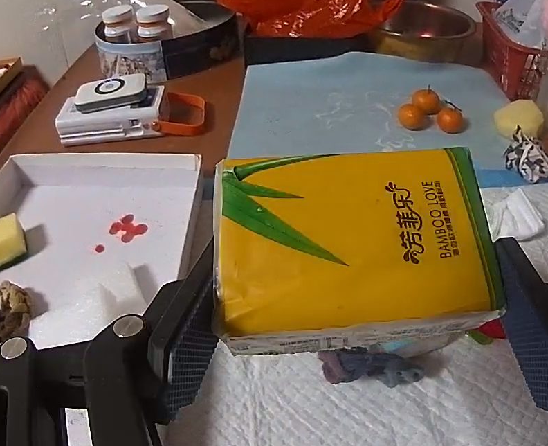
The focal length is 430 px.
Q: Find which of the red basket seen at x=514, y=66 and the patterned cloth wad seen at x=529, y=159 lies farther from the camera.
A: I'd go with the red basket.
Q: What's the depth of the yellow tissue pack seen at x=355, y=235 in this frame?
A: The yellow tissue pack seen at x=355, y=235 sits about 4.0 inches away.
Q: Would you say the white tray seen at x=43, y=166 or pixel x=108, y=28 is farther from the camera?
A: Pixel x=108, y=28 is more distant.
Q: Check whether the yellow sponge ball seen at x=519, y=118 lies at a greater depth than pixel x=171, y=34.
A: No
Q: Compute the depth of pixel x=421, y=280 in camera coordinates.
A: It's about 3.8 inches away.
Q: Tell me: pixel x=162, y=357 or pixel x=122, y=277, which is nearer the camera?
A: Pixel x=162, y=357 is closer to the camera.
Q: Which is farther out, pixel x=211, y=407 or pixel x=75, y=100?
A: Pixel x=75, y=100 is the farther one.
